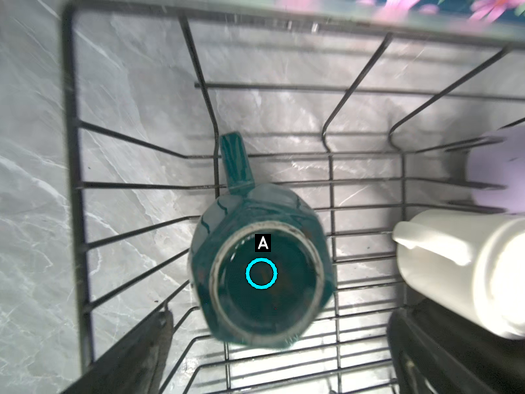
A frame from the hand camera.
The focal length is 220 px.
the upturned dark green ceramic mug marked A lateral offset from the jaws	Left: 7mm.
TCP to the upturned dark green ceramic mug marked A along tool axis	7mm.
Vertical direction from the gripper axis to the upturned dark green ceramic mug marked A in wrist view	Up.
